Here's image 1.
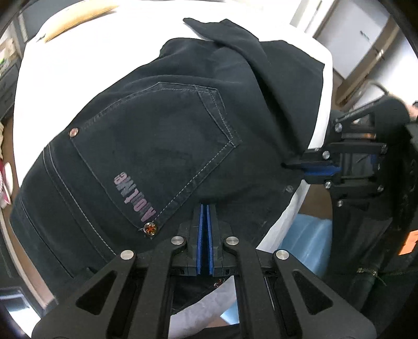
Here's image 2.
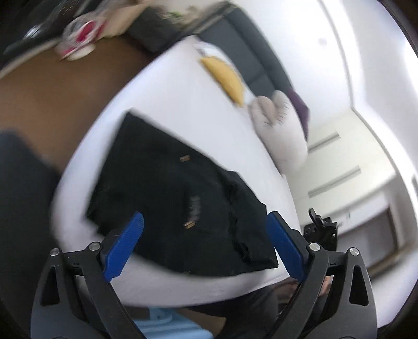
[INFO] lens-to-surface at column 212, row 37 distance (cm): 134
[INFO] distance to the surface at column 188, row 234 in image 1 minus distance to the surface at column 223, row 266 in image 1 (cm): 3
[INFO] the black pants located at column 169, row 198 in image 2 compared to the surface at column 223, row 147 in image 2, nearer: black pants located at column 169, row 198 in image 2
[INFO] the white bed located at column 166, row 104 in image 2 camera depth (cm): 44
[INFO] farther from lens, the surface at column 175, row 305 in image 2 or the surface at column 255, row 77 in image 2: surface at column 255, row 77 in image 2
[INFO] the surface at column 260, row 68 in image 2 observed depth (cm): 154
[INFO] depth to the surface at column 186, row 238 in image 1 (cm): 9
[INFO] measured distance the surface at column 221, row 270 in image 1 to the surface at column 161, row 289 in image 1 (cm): 3
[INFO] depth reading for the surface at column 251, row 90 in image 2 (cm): 176
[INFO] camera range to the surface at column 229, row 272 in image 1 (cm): 7
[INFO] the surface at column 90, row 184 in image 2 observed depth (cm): 19
